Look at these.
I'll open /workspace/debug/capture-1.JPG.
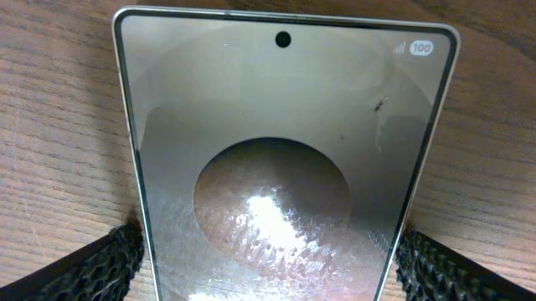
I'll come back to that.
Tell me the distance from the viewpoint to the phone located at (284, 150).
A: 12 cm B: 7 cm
B

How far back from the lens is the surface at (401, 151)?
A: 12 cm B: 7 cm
B

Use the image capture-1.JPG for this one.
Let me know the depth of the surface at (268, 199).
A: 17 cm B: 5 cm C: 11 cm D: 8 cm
D

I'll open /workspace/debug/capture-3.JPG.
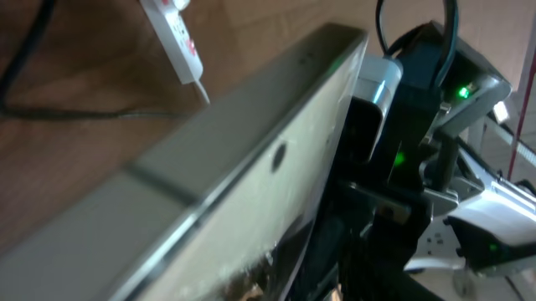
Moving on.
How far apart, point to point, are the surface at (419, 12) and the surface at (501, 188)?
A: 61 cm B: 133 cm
A

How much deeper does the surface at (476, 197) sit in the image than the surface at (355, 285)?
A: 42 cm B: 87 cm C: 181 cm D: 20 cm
D

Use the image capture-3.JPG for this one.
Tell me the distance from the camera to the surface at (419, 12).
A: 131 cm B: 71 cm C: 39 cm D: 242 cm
B

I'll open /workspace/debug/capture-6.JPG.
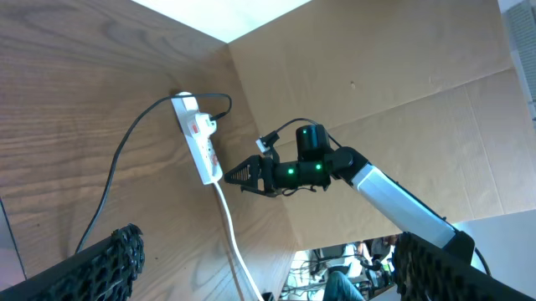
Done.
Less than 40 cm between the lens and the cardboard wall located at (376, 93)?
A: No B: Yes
A

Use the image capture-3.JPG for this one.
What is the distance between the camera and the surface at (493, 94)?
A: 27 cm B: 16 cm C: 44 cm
B

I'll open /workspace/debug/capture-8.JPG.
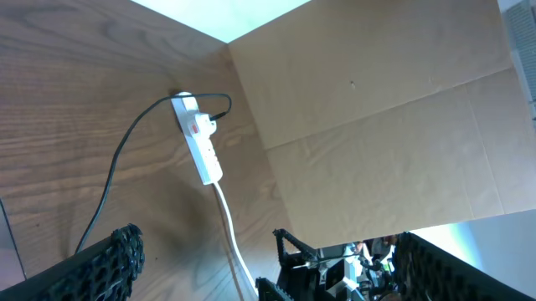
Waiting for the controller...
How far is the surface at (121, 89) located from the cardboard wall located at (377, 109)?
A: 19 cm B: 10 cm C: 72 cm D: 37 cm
C

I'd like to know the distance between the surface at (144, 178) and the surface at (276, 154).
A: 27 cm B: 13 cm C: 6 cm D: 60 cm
D

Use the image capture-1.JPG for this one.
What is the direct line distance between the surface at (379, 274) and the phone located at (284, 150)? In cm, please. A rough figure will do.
6 cm

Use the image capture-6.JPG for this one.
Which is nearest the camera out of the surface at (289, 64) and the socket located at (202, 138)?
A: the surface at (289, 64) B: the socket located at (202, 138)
B

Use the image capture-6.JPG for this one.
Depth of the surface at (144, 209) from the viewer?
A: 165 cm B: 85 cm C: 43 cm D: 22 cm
C

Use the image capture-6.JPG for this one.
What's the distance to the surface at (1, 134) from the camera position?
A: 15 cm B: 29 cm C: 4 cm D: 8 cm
B

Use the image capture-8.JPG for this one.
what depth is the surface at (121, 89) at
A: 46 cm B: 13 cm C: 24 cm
A

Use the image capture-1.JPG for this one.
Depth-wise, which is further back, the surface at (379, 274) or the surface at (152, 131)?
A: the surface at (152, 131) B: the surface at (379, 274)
B

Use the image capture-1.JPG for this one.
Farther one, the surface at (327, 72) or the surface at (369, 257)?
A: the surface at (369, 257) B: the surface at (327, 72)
A

